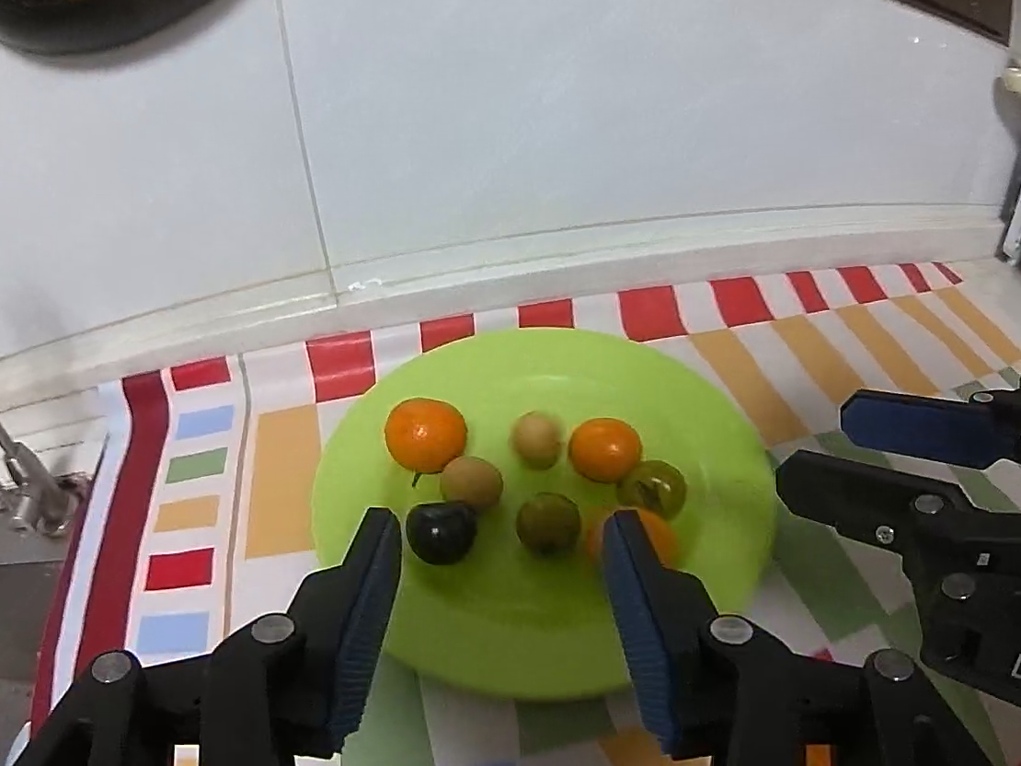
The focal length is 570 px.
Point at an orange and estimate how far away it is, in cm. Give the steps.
Position in the image: (602, 446)
Opposite edges: (568, 450), (641, 450)
Apparent size = 641 - 568 = 73 px
Actual size: about 3.4 cm
Distance = focal length * actual size / apparent size = 570 * 3.4 / 73 = 26.5 cm
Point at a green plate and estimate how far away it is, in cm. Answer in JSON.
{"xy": [510, 621], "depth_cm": 21.4}
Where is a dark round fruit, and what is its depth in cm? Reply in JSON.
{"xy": [439, 529], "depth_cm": 22.8}
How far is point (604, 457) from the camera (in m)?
0.257
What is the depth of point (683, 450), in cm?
27.5
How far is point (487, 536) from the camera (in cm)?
24.9
